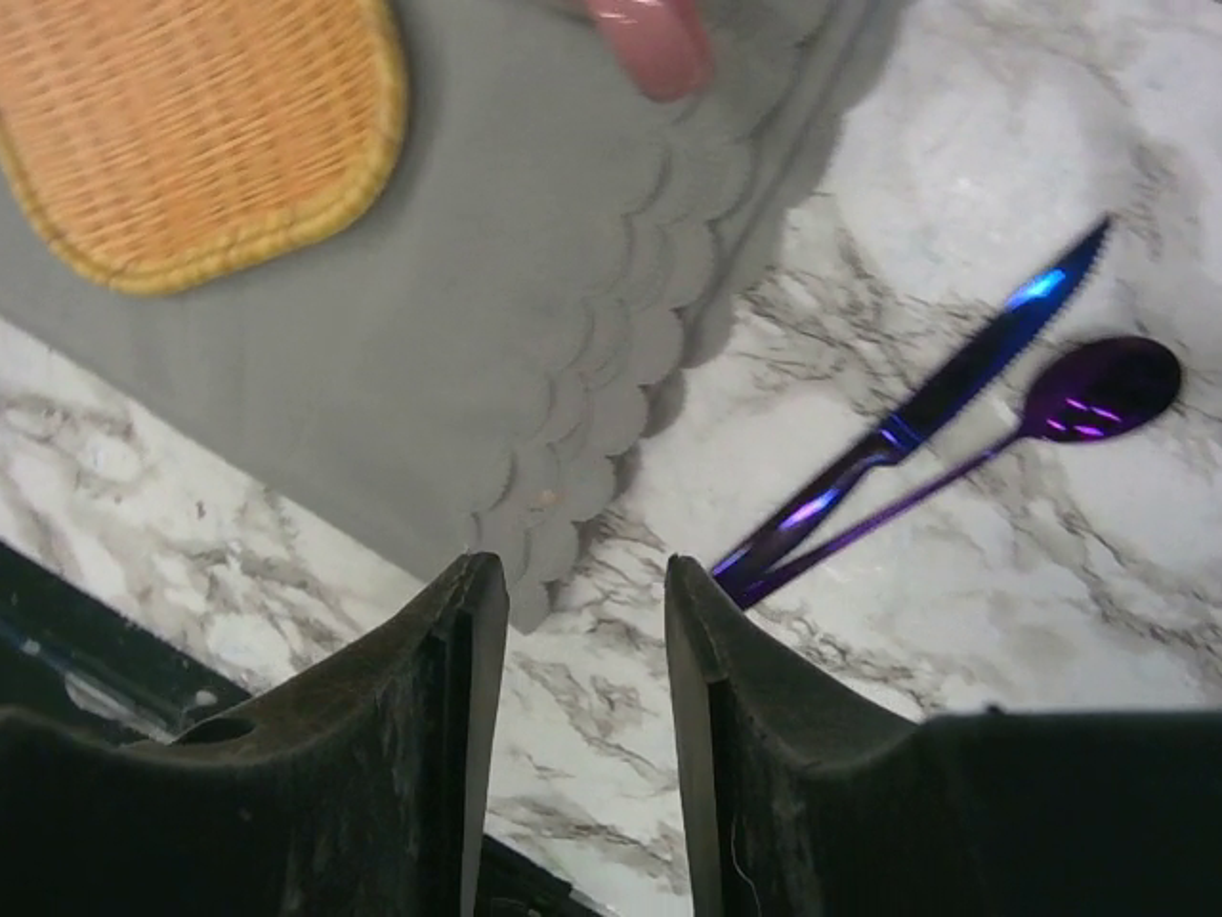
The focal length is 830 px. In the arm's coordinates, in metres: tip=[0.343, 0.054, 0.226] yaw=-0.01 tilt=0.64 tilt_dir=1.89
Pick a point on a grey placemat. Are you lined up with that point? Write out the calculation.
Grey placemat: pixel (413, 371)
Where the gripper would land, going straight down: (720, 372)
Error right in the picture ≈ -0.135 m
Error up in the picture ≈ -0.001 m
Picture right, in the arm's axes = (cos(yaw), sin(yaw)) = (cos(-0.01), sin(-0.01)) = (1.000, -0.010)
Picture up, in the arm's axes = (-sin(yaw), cos(yaw)) = (0.010, 1.000)
Move = error right × picture right + error up × picture up = -0.135 × (1.000, -0.010) + (-0.001) × (0.010, 1.000) = (-0.135, 0.000) m
Target = tip + move = (0.343, 0.054) + (-0.135, 0.000) = (0.208, 0.054) m
Length of the move = √((-0.135)² + 0.000²) = 0.135 m
Lined up (within 0.02 m)? 0.135 ≥ 0.02, so no
